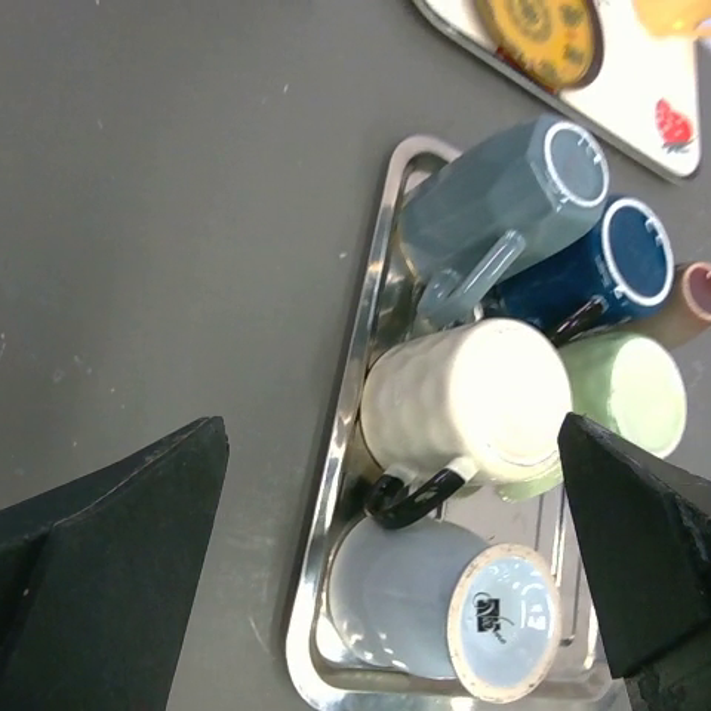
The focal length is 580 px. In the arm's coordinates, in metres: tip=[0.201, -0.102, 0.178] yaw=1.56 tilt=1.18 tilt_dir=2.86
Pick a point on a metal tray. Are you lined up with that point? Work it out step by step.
Metal tray: pixel (335, 682)
Spot straight below the gripper: (213, 458)
Offset right in the picture ≈ 0.069 m
Offset up in the picture ≈ -0.112 m
Picture right, in the arm's axes = (cos(yaw), sin(yaw)) = (cos(1.56), sin(1.56)) = (0.011, 1.000)
Picture up, in the arm's axes = (-sin(yaw), cos(yaw)) = (-1.000, 0.011)
Move = offset right × picture right + offset up × picture up = 0.069 × (0.011, 1.000) + (-0.112) × (-1.000, 0.011) = (0.113, 0.068) m
New position = tip + move = (0.201, -0.102) + (0.113, 0.068) = (0.314, -0.034) m
Distance to move = √(0.113² + 0.068²) = 0.132 m
Lined up (within 0.02 m)? 0.132 ≥ 0.02, so no
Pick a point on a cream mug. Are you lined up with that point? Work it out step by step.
Cream mug: pixel (465, 403)
Spot straight below the gripper: (213, 458)
Offset right in the picture ≈ 0.093 m
Offset up in the picture ≈ 0.024 m
Picture right, in the arm's axes = (cos(yaw), sin(yaw)) = (cos(1.56), sin(1.56)) = (0.011, 1.000)
Picture up, in the arm's axes = (-sin(yaw), cos(yaw)) = (-1.000, 0.011)
Move = offset right × picture right + offset up × picture up = 0.093 × (0.011, 1.000) + 0.024 × (-1.000, 0.011) = (-0.023, 0.093) m
New position = tip + move = (0.201, -0.102) + (-0.023, 0.093) = (0.178, -0.009) m
Distance to move = √((-0.023)² + 0.093²) = 0.096 m
Lined up (within 0.02 m)? 0.096 ≥ 0.02, so no
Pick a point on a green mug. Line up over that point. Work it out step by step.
Green mug: pixel (627, 385)
Spot straight below the gripper: (213, 458)
Offset right in the picture ≈ 0.207 m
Offset up in the picture ≈ 0.042 m
Picture right, in the arm's axes = (cos(yaw), sin(yaw)) = (cos(1.56), sin(1.56)) = (0.011, 1.000)
Picture up, in the arm's axes = (-sin(yaw), cos(yaw)) = (-1.000, 0.011)
Move = offset right × picture right + offset up × picture up = 0.207 × (0.011, 1.000) + 0.042 × (-1.000, 0.011) = (-0.040, 0.207) m
New position = tip + move = (0.201, -0.102) + (-0.040, 0.207) = (0.161, 0.105) m
Distance to move = √((-0.040)² + 0.207²) = 0.211 m
Lined up before moving (within 0.02 m)? 0.211 ≥ 0.02, so no
